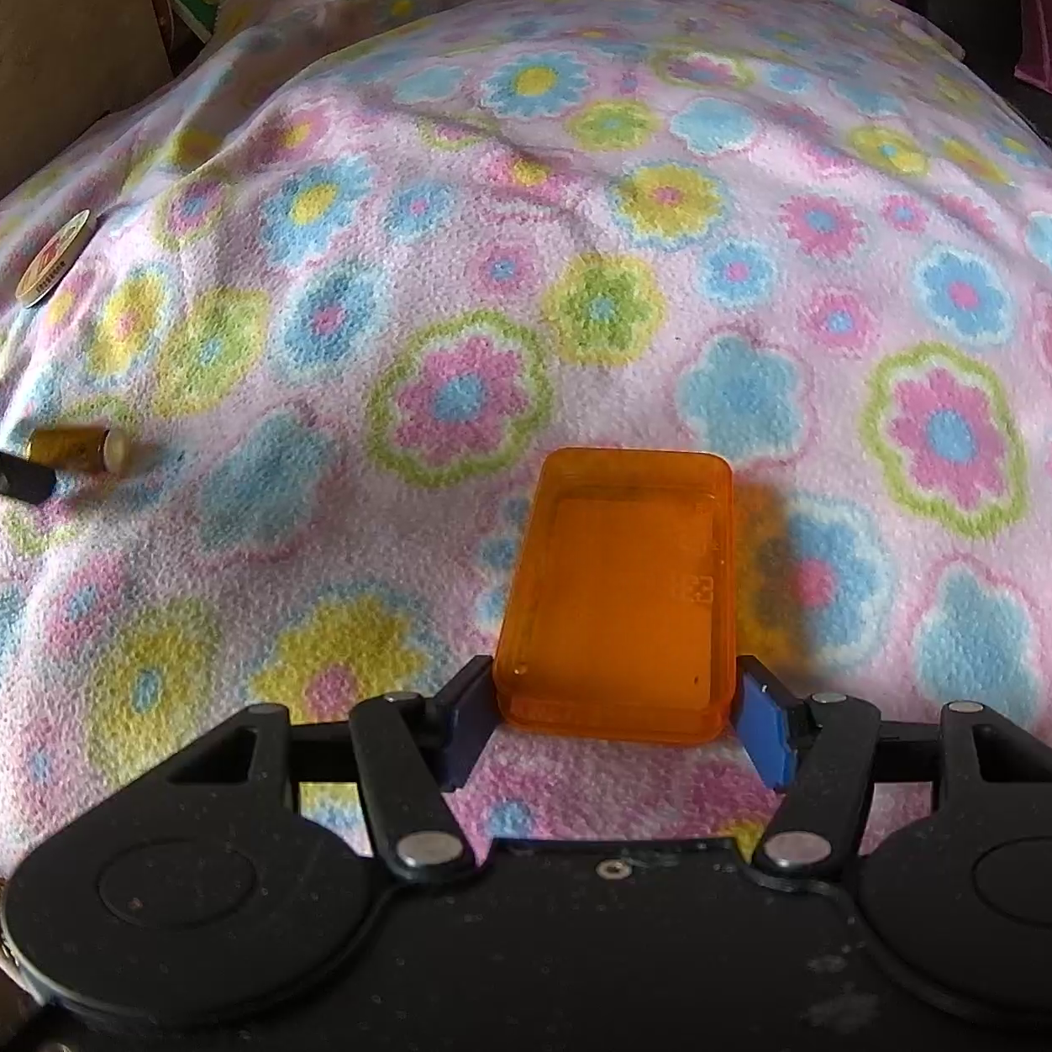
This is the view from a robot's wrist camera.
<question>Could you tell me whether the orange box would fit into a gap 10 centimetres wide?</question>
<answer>yep</answer>
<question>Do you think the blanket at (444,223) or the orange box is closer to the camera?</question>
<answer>orange box</answer>
